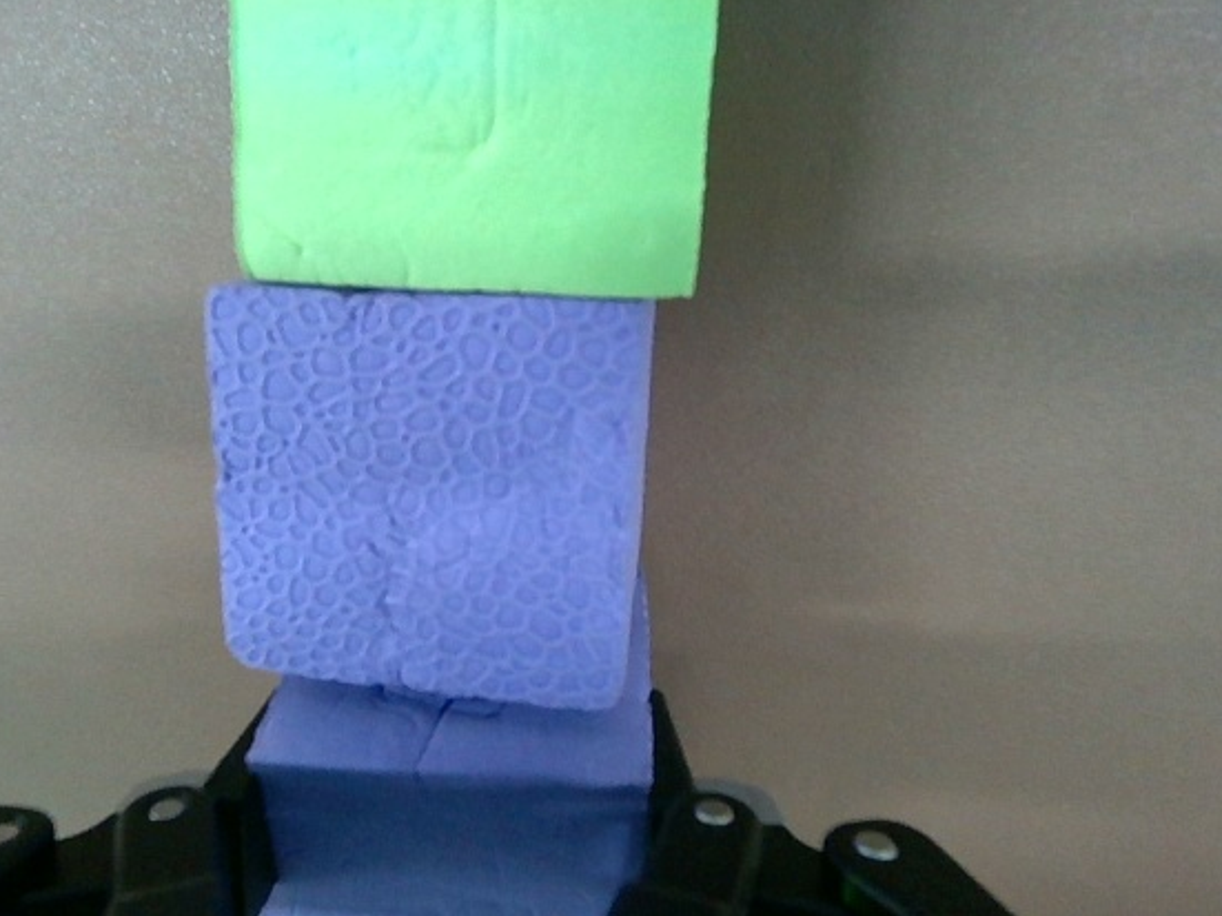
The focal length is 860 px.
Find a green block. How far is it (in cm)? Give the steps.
Position in the image: (473, 67)
Opposite edges: (236, 93), (708, 93)
Span in pixels = 708 - 236 = 472 px
Actual span ~ 5.7 cm
Depth = focal length * actual span / span in pixels = 860 * 5.7 / 472 = 10.4 cm
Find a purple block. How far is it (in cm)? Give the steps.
Position in the image: (429, 453)
Opposite edges: (218, 487), (639, 506)
Span in pixels = sqrt((639 - 218)**2 + (506 - 487)**2) = 421 px
Actual span ~ 5.8 cm
Depth = focal length * actual span / span in pixels = 860 * 5.8 / 421 = 11.8 cm
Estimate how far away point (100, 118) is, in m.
0.169
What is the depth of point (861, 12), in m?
0.142
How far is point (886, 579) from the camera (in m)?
0.168
